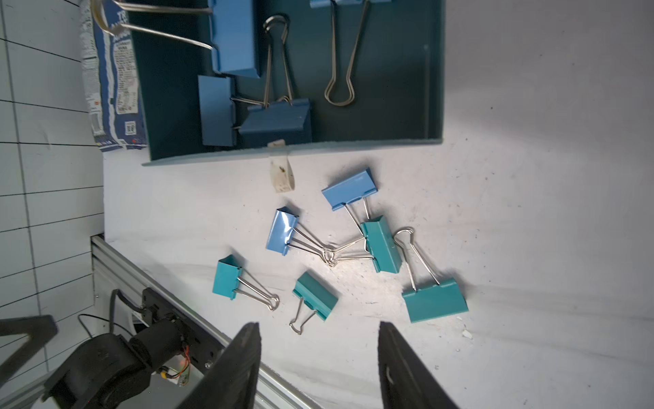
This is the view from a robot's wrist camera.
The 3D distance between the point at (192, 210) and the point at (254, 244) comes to 4.9 in.
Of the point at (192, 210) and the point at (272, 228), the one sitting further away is the point at (192, 210).
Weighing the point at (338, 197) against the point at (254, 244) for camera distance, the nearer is the point at (338, 197).
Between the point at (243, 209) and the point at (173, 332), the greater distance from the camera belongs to the point at (173, 332).
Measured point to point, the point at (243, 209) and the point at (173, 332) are 9.8 in apart.
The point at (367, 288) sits 9.9 in from the camera.
